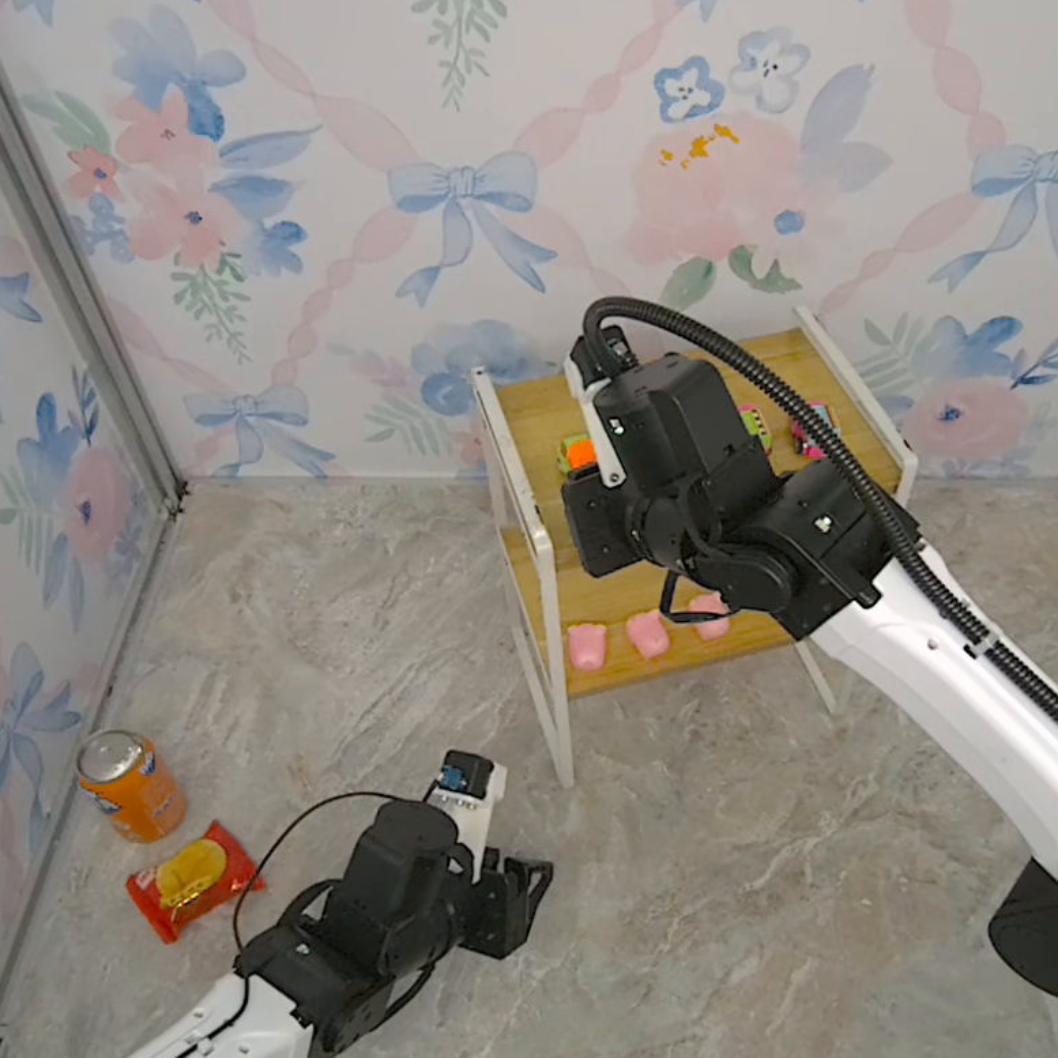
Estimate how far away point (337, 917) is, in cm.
65.7
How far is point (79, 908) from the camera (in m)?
0.91
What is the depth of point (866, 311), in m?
1.08
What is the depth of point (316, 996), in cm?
60.0
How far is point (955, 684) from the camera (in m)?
0.49
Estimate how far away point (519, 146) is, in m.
0.94
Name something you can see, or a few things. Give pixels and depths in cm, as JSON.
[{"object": "red snack packet", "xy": [202, 880], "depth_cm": 88.1}, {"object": "orange soda can", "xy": [130, 778], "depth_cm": 86.7}]
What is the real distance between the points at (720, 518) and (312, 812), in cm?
37.5
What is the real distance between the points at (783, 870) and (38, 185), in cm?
92.9
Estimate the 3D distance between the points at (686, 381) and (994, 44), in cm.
59.0
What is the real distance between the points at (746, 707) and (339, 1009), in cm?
54.5
